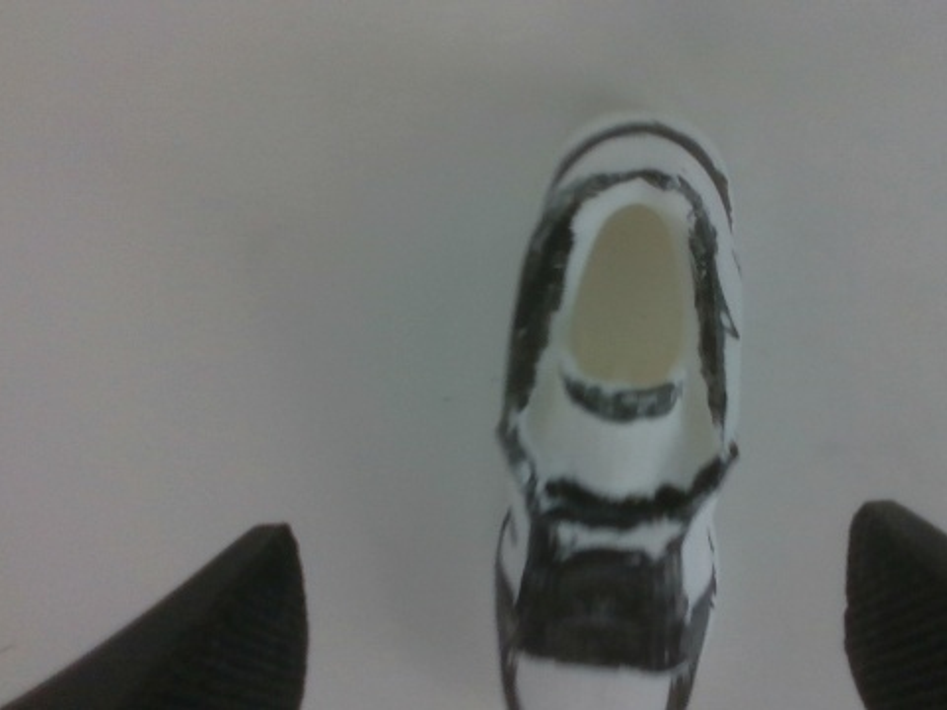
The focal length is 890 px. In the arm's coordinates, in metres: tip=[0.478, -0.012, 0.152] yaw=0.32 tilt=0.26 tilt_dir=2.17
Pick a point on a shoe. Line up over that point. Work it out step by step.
Shoe: at (616, 425)
Going straight down, the gripper lands at: (595, 473)
Offset right in the picture ≈ 0.004 m
Offset up in the picture ≈ 0.010 m
Picture right, in the arm's axes = (cos(yaw), sin(yaw)) = (cos(0.32), sin(0.32)) = (0.949, 0.315)
Picture up, in the arm's axes = (-sin(yaw), cos(yaw)) = (-0.315, 0.949)
Move = offset right × picture right + offset up × picture up = 0.004 × (0.949, 0.315) + 0.010 × (-0.315, 0.949) = (0.001, 0.011) m
Goal = tip + move = (0.478, -0.012) + (0.001, 0.011) = (0.479, -0.001) m
Length of the move = √(0.001² + 0.011²) = 0.011 m
Already lined up (within 0.02 m)? 0.011 < 0.02, so yes
